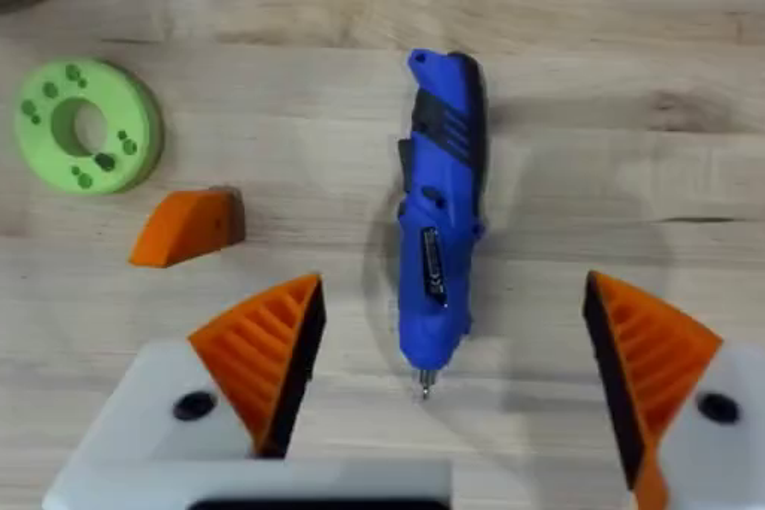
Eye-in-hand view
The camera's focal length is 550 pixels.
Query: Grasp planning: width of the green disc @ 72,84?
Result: approx. 9.1cm
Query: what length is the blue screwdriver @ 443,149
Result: approx. 19.6cm
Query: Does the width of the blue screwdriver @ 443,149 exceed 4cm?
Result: yep
